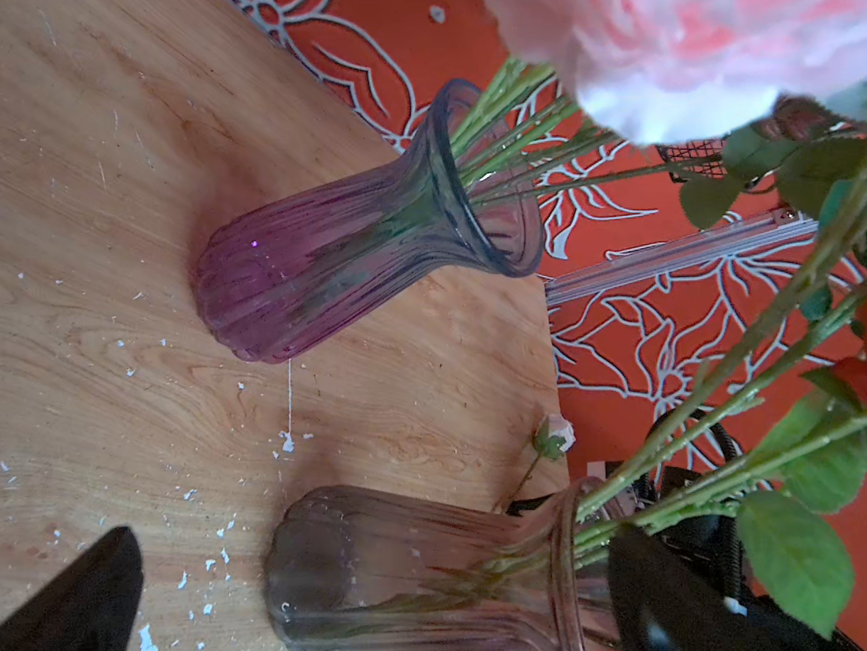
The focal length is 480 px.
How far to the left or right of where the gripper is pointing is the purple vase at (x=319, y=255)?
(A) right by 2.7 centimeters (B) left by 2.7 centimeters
(B) left by 2.7 centimeters
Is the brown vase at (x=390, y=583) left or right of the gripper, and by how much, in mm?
Right by 13 millimeters.
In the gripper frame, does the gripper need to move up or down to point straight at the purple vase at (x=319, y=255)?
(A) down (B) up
(A) down
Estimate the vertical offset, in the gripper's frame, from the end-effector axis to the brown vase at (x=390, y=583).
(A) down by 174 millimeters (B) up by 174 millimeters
(A) down by 174 millimeters
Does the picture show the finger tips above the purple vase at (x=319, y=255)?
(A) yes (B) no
(B) no
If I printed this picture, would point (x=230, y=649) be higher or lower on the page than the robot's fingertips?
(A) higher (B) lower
(B) lower
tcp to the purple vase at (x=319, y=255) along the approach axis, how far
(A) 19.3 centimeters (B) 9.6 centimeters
(A) 19.3 centimeters
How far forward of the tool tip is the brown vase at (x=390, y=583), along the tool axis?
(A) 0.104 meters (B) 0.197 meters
(A) 0.104 meters
